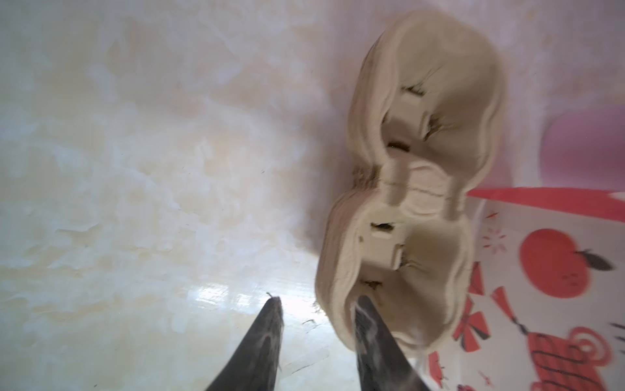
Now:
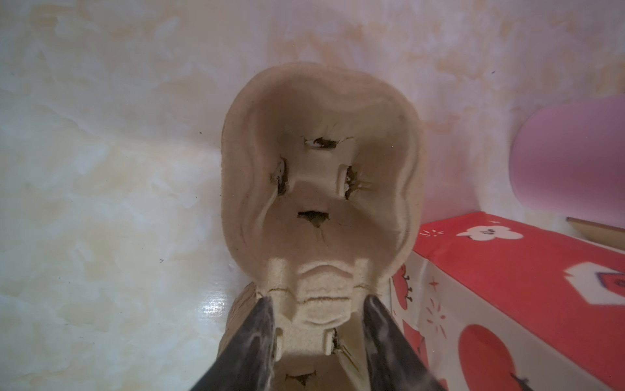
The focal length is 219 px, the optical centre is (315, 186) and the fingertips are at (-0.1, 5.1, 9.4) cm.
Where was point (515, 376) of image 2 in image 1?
[577, 251]
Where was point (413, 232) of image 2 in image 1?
[492, 156]
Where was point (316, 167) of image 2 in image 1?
[406, 109]
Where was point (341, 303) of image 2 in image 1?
[436, 198]
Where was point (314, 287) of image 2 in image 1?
[419, 180]
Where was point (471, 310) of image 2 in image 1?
[534, 221]
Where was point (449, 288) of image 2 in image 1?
[510, 212]
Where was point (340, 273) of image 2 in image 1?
[438, 175]
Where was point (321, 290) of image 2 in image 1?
[424, 184]
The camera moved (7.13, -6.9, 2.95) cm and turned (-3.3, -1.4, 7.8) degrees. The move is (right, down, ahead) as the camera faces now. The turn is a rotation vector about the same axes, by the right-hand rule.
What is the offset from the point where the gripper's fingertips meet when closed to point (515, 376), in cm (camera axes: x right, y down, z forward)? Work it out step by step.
Same point in image 1: (577, 251)
Lens distortion: small
Without the rotation = (577, 251) rotated by (3.3, 1.4, -7.8) degrees = (593, 202)
Shift in y = 202 − 376 = -174 px
Pixels from centre = 202 − 186 = 16 px
Depth = (focal length × move down − pixels from centre × move ahead) / shift = (219 × (-6.9) − 16 × 2.95) / (-174) = (-1511.1 − 47.2) / (-174) = -1558.3 / (-174) = 9.0 cm
Right of the camera ≈ 8.2 cm
Down from the camera ≈ 7.3 cm
Offset = (right, down, depth) − fingertips = (8.2, 7.3, 9.0) − (-0.1, 5.1, 9.4) = (8.3, 2.2, -0.4) cm
If I closed now, would that point be between the fingertips? no
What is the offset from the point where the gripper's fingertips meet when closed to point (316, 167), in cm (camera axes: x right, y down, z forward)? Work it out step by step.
Same point in image 1: (406, 109)
Lens distortion: small
Without the rotation = (406, 109) rotated by (3.3, 1.4, -7.8) degrees = (402, 81)
Shift in x = 402 − 316 = 86 px
Pixels from centre = 402 − 315 = 87 px
Depth = (focal length × move right − pixels from centre × move ahead) / shift = (219 × 7.13 − 87 × 2.95) / 86 = (1561.47 − 256.65) / 86 = 1304.82 / 86 = 15.2 cm
Right of the camera = (x − centre x) × depth / focal length = (316 − 315) × 15.2 / 219 = 0.1 cm
Down from the camera = (y − centre y) × depth / focal length = (167 − 186) × 15.2 / 219 = -1.3 cm
Offset = (right, down, depth) − fingertips = (0.1, -1.3, 15.2) − (-0.1, 5.1, 9.4) = (0.2, -6.4, 5.8) cm
If I closed now, would that point be between the fingertips? no
